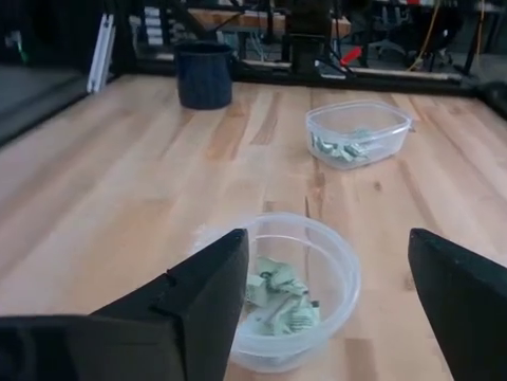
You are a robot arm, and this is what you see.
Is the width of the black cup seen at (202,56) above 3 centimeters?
yes
